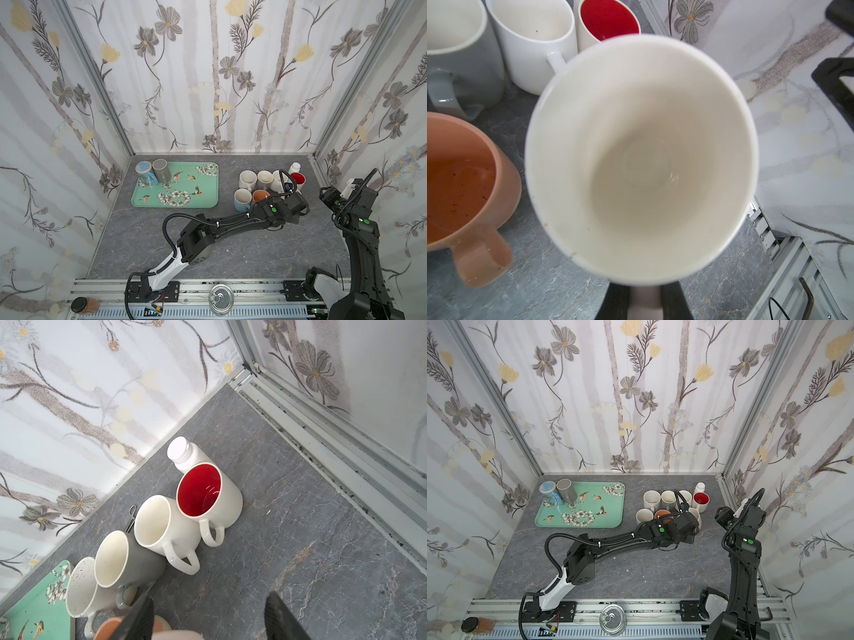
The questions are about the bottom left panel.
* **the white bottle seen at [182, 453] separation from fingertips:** 25 cm
